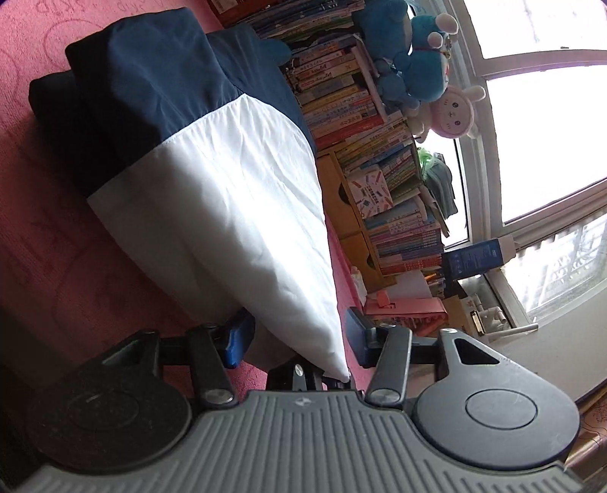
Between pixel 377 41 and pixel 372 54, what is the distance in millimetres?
37

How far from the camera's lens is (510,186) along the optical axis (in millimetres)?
874

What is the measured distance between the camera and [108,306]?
0.107 meters

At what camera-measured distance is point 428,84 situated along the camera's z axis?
0.544 m

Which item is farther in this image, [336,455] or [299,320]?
[299,320]

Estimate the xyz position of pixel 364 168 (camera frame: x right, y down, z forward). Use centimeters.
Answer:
(16.3, -20.4, 71.9)

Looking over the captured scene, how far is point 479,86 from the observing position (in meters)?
0.617

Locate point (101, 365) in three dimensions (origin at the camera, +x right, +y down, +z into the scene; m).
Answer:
(-0.056, 0.034, 0.059)

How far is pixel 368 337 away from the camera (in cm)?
10.0

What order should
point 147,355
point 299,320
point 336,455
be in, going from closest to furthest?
point 336,455 < point 147,355 < point 299,320

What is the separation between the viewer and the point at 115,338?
0.105 meters

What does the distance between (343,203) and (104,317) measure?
66.1 centimetres

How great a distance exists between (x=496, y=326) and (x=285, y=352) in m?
0.936

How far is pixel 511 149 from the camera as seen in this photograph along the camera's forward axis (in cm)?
78.4

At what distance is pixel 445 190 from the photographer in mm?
776

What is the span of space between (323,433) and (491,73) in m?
0.974

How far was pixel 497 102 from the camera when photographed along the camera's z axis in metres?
0.682

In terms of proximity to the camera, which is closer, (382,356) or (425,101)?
(382,356)

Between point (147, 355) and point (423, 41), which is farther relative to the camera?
point (423, 41)

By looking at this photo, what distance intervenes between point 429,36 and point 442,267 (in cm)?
71.2

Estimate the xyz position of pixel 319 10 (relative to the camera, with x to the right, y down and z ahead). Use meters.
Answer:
(0.034, -0.471, 0.420)

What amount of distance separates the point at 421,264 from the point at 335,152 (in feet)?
1.545

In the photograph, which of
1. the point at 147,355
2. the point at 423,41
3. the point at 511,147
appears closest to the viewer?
the point at 147,355
